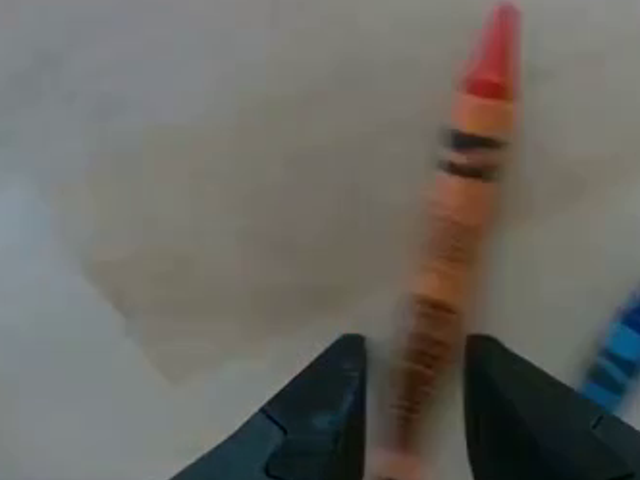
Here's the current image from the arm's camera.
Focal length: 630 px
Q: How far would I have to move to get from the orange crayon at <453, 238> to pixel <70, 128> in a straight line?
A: 0.064m
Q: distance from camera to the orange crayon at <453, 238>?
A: 0.100m
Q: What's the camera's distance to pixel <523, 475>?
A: 0.074m
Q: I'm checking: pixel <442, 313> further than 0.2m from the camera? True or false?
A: false
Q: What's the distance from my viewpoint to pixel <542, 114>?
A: 0.094m
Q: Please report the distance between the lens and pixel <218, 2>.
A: 0.094m
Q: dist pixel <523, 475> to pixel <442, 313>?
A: 0.036m
